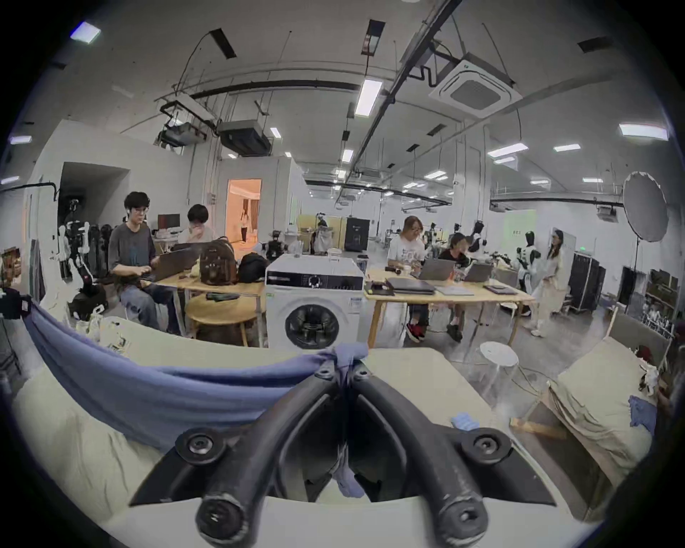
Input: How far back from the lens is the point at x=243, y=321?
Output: 132 centimeters
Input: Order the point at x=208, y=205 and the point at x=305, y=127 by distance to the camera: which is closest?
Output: the point at x=208, y=205
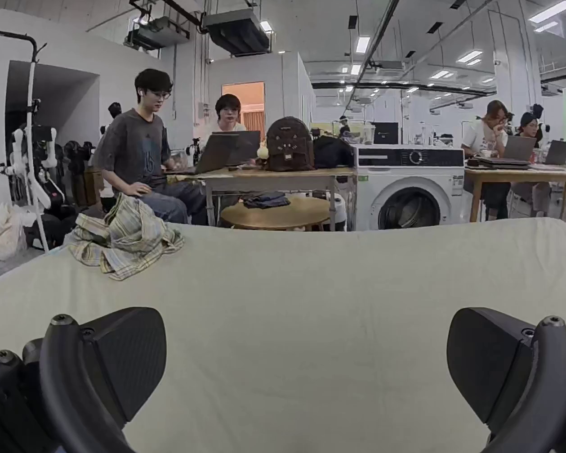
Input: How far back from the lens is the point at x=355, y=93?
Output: 681 centimeters
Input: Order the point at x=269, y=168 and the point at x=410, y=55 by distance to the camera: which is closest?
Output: the point at x=269, y=168
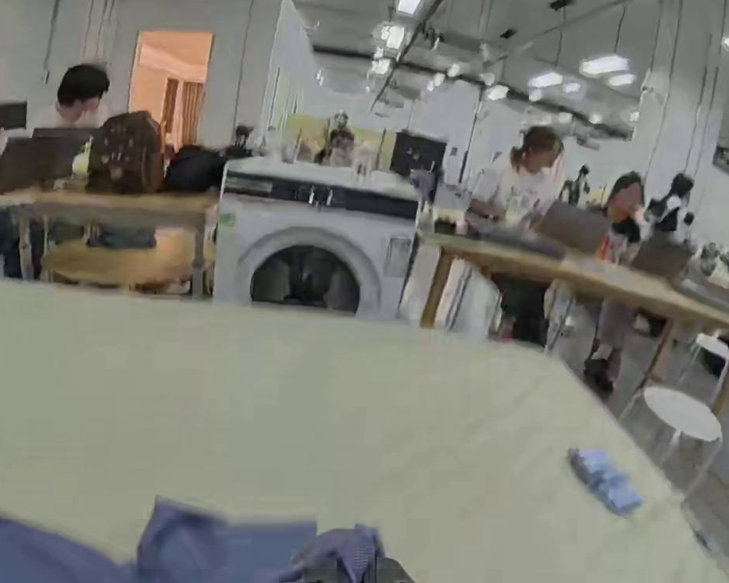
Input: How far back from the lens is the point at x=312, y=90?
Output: 720 centimeters
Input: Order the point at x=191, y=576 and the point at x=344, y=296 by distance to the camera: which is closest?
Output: the point at x=191, y=576
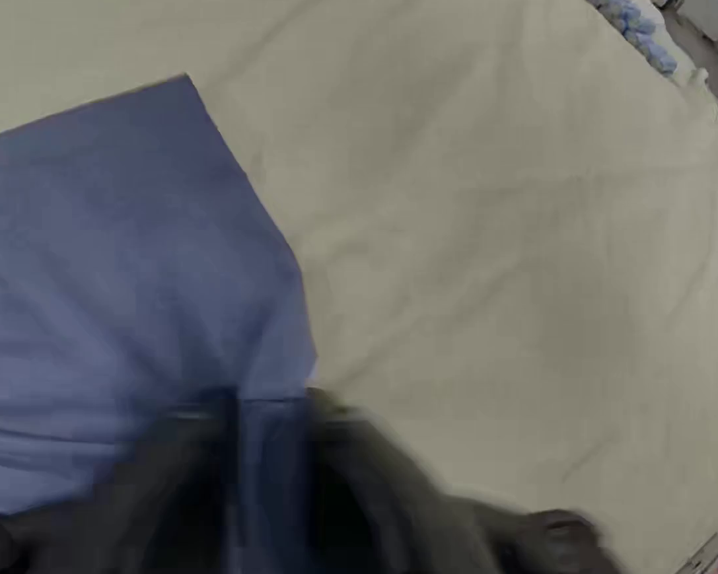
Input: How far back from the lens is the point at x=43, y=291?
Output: 9 centimeters
